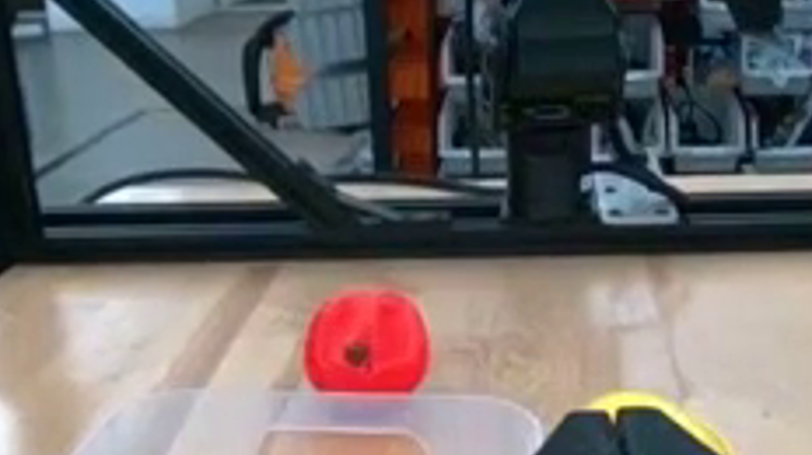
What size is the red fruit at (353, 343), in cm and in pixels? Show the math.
Actual size ≈ 5.7 cm
Endpoints: (306, 343), (428, 343)
Size in the image = 428 − 306 = 122 px
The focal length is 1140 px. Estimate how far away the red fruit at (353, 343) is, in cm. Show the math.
Depth = focal length × actual size / size in the image = 1140 × 5.7 / 122 = 53.3 cm
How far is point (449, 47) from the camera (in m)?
2.544
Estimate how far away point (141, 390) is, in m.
0.569
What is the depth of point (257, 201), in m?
0.804
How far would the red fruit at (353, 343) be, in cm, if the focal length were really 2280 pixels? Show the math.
Depth = focal length × actual size / size in the image = 2280 × 5.7 / 122 = 106.5 cm
